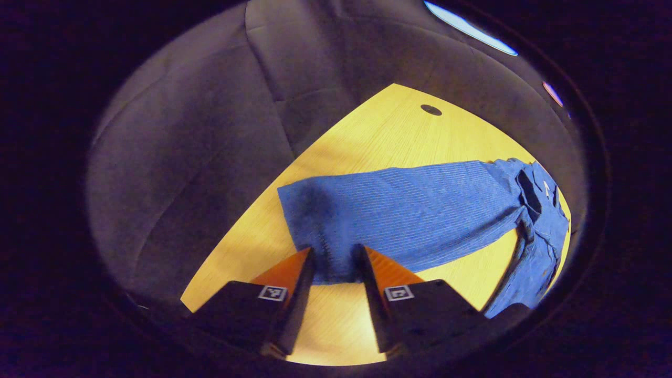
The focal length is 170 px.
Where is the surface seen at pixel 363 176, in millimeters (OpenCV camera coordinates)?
(33, -23, 198)

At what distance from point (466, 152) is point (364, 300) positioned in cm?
30.3

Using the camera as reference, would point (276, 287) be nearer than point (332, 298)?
Yes

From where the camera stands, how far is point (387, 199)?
18.2cm

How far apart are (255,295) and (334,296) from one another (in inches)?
3.57

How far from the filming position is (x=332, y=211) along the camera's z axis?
17.2cm

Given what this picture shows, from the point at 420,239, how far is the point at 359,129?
0.21 m

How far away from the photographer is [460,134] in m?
0.25

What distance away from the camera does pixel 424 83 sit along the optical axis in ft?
0.98

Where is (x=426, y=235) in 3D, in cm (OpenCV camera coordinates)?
(9.5, 5.1, 15.2)

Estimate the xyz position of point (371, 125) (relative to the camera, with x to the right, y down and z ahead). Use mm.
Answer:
(62, -131, 259)

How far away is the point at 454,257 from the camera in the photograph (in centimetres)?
13.2

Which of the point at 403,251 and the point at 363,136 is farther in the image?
the point at 363,136

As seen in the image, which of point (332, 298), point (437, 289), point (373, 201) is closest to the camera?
point (437, 289)

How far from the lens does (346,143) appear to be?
23.8 cm

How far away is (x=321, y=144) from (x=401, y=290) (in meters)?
0.23

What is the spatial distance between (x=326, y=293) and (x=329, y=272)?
0.03 metres

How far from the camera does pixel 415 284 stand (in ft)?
0.24

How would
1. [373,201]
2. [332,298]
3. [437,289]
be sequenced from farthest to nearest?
[373,201] → [332,298] → [437,289]

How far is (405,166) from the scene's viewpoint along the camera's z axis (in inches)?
8.34

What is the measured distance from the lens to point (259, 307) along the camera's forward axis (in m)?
0.05

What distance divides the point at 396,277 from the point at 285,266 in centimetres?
7.6

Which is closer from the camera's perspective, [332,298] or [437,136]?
[332,298]
